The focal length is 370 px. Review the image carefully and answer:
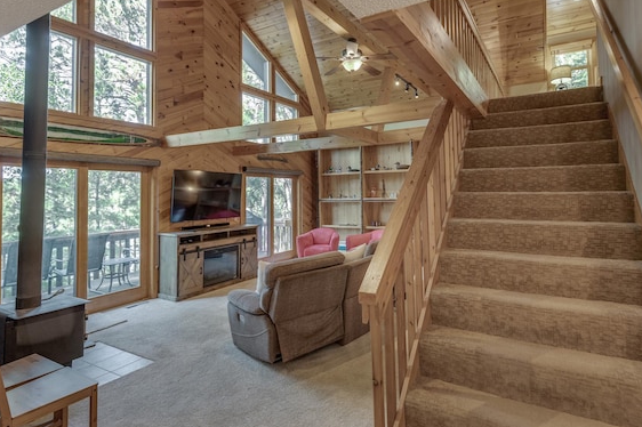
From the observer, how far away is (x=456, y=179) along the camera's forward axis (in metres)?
2.99

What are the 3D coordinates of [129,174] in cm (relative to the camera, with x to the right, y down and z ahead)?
(-278, -58, 546)

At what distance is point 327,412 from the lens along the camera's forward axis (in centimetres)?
252

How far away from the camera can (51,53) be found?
4.61 meters

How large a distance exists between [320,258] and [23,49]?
13.6ft

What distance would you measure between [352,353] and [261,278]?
45.2 inches

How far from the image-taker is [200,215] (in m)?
6.16

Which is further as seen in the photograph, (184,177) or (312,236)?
(312,236)

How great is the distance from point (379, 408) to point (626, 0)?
9.23ft

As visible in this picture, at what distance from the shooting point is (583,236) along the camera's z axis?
2.20 metres

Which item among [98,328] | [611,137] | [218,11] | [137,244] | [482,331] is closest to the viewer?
[482,331]

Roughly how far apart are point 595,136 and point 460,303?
78.3 inches

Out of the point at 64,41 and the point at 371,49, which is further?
the point at 371,49

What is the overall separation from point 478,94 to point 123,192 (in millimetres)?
4810

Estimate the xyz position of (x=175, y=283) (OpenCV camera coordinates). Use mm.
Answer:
(-2110, 1020, 5424)

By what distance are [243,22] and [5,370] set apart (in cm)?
698

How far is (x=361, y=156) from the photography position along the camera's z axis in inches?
311

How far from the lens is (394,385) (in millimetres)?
1800

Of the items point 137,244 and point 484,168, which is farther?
point 137,244

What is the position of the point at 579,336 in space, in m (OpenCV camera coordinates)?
(1.30, 0.62, 1.80)

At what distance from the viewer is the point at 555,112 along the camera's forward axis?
10.6 feet

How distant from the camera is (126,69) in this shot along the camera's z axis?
5422 millimetres

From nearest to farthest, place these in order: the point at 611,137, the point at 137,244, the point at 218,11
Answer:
1. the point at 611,137
2. the point at 137,244
3. the point at 218,11
